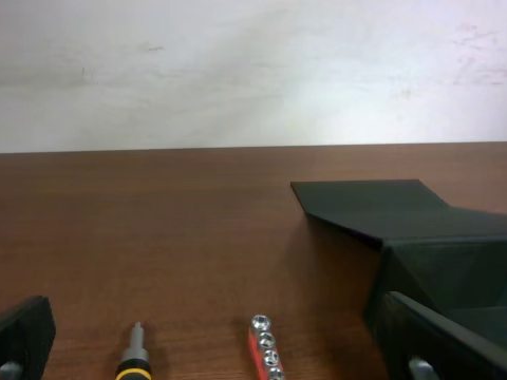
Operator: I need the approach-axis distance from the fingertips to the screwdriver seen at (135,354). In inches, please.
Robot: around 3.9 inches
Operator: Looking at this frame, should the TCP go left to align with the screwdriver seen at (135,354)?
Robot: yes
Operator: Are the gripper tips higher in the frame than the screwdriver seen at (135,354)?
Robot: yes
